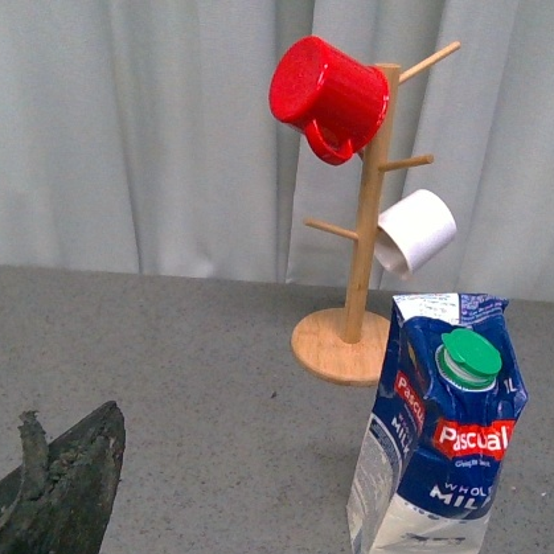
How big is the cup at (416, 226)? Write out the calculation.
True size ≈ 8.6 cm
Edges: (379, 259), (443, 203)
Size in the image = √((443 - 379)² + (259 - 203)²) = 85 px
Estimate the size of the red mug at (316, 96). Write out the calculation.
True size ≈ 9.2 cm
Edges: (274, 74), (377, 128)
Size in the image = √((377 - 274)² + (128 - 74)²) = 116 px
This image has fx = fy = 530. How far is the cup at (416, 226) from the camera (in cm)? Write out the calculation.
Distance = focal length · true size / size in the image = 530 · 8.6 / 85 = 53.6 cm
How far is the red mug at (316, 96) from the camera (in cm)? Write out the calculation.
Distance = focal length · true size / size in the image = 530 · 9.2 / 116 = 42.0 cm
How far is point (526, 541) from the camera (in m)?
0.402
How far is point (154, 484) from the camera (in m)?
0.424
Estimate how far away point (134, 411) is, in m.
0.491
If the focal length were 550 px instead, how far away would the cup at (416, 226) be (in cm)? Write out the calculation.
Distance = focal length · true size / size in the image = 550 · 8.6 / 85 = 55.6 cm
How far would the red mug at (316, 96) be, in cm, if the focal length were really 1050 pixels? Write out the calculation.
Distance = focal length · true size / size in the image = 1050 · 9.2 / 116 = 83.3 cm
